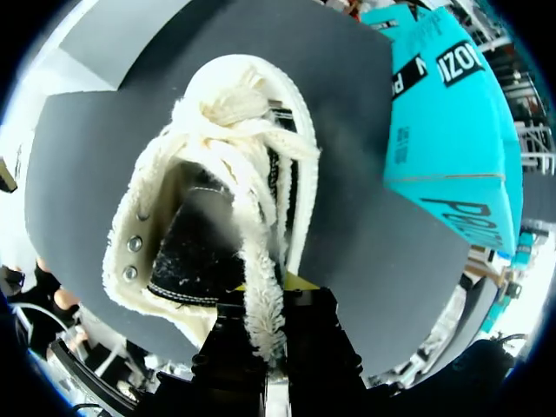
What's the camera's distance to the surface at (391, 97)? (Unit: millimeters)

193 mm from the camera.

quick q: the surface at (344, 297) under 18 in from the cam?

yes

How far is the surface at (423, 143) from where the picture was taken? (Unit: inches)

It's about 5.3 in away.

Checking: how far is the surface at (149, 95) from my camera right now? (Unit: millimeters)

It's 152 mm away.

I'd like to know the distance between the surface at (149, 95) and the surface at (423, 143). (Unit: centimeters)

I get 31.1 cm.

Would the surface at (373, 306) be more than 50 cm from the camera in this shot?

no

